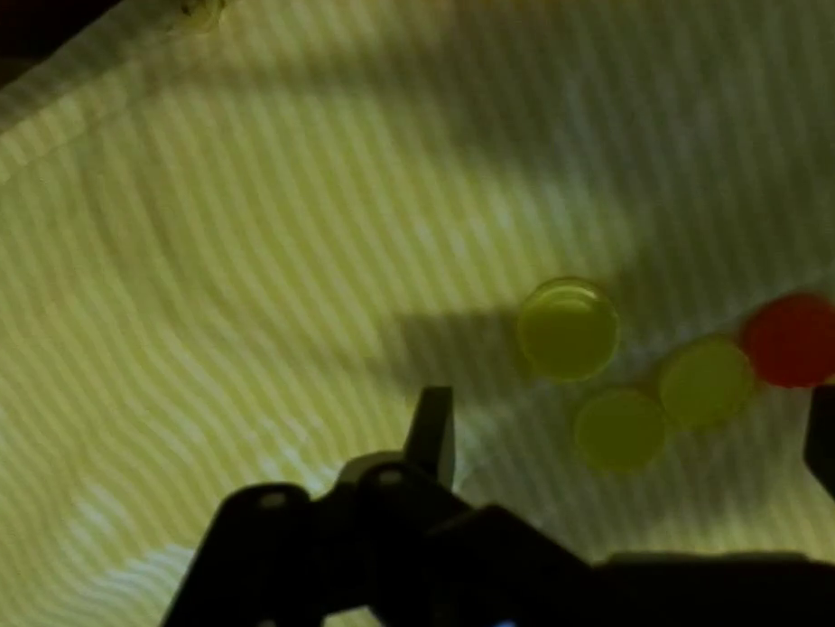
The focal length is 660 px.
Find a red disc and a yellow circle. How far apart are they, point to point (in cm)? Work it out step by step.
Red disc: pixel (798, 340), depth ~ 20.6 cm
Yellow circle: pixel (569, 328), depth ~ 20.5 cm
Gap across the image ~ 7.1 cm
Depth gap = 20.6 - 20.5 = 0.1 cm
Total distance = sqrt(gap across the image**2 + depth gap**2) = sqrt(7.1**2 + 0.1**2) = 7.1 cm
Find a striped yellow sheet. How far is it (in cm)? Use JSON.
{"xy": [291, 231], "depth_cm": 20.3}
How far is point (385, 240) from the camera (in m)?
0.202
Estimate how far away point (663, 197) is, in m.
0.195
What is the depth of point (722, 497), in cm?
23.2
